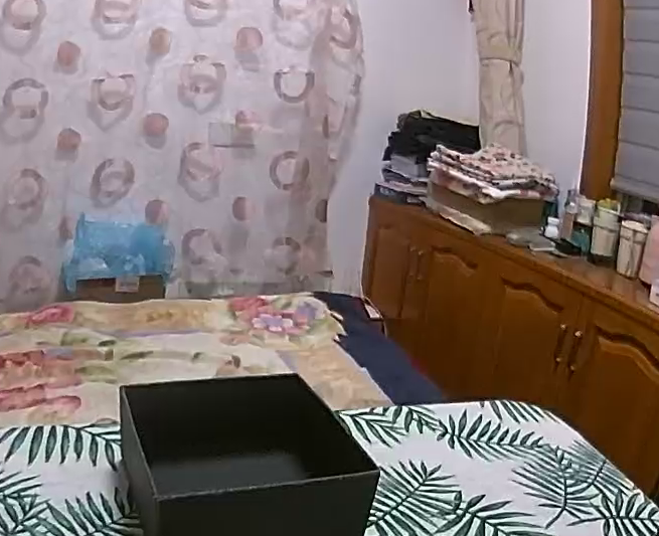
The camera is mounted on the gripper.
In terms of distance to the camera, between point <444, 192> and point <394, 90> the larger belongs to point <394, 90>.
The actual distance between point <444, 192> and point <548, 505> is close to 1.74 m.
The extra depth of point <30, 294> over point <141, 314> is 0.57 m.
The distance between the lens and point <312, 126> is 2.31 m.
